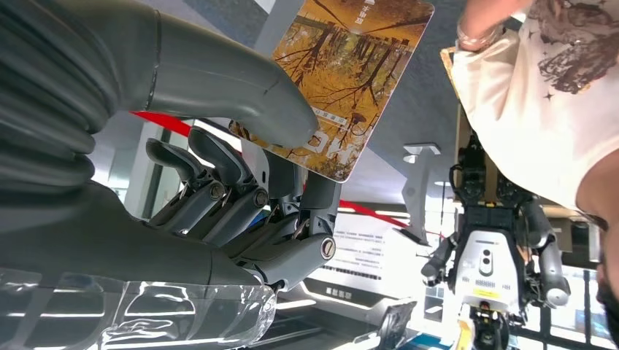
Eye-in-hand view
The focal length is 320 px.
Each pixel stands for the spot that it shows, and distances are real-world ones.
**For the log: distance between point (498, 184) and point (568, 240)?**
2 feet.

**For the log: distance between point (541, 277) and point (474, 251)?**
1 foot.

**Next: point (541, 277) or point (487, 182), which is closer to the camera?**
Point (541, 277).

**Point (474, 251) — depth?**
5 feet.

**does the camera sit more than 3 feet from point (519, 271)
True or false?**
True.

